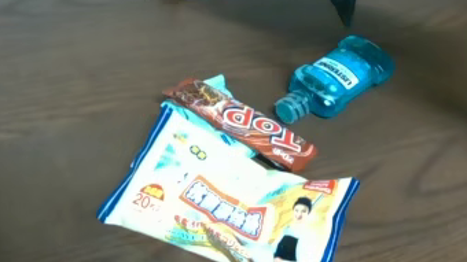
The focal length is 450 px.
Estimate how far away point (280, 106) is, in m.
0.523
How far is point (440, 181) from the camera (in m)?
0.500
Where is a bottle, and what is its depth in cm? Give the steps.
Pixel: (355, 67)
Opposite edges: (317, 62), (346, 104)
Size in pixels = √((346 - 317)² + (104 - 62)²) = 51 px
Real size ≈ 6.3 cm
Depth = focal length × real size / size in pixels = 450 × 6.3 / 51 = 55.6 cm
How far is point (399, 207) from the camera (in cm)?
47.6
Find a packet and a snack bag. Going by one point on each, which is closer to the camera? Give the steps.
Packet: at (232, 115), depth ≈ 48.5 cm
Snack bag: at (245, 214), depth ≈ 42.1 cm
Comparison: 42.1 < 48.5
Closer: snack bag
